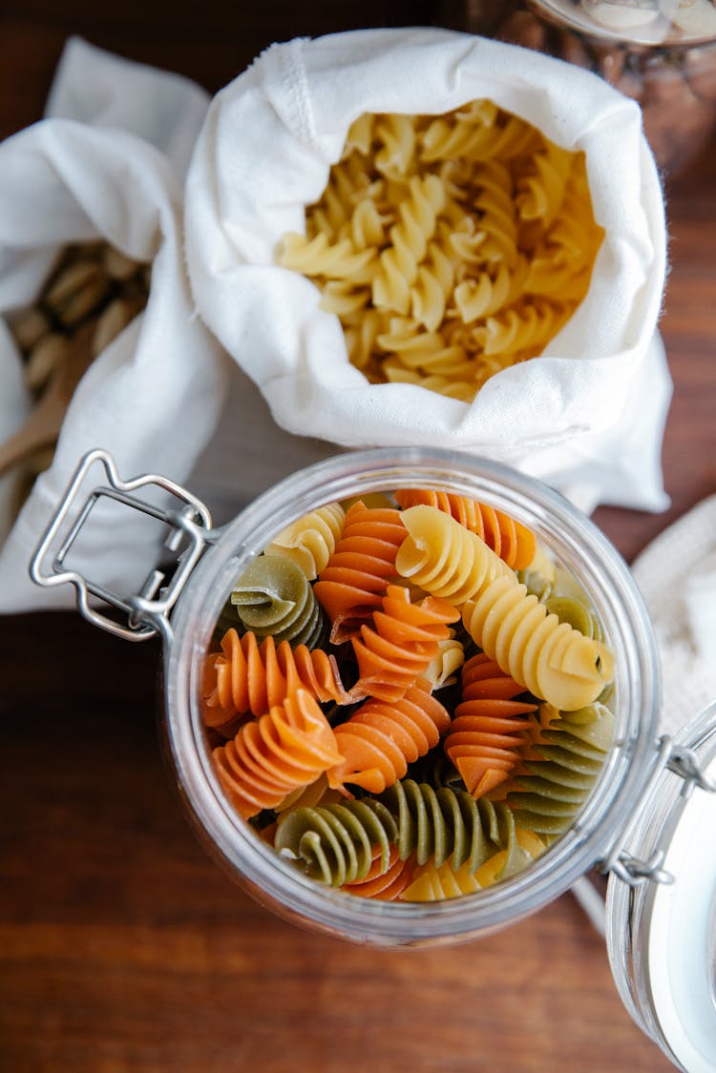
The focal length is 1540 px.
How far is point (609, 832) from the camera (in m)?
0.335
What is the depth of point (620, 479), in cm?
42.7
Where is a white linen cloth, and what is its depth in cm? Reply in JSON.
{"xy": [305, 345], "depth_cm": 37.6}
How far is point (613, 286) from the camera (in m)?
0.360
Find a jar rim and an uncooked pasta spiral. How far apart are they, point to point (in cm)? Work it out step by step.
Jar rim: at (595, 581), depth ≈ 34.8 cm
Uncooked pasta spiral: at (537, 645), depth ≈ 32.8 cm
Offset across the image ≈ 2.0 cm
Depth offset = 34.8 - 32.8 = 2.0 cm
Distance = sqrt(offset across the image^2 + depth offset^2) = sqrt(2.0^2 + 2.0^2) = 2.8 cm
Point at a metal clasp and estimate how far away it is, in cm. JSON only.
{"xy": [153, 588], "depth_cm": 33.8}
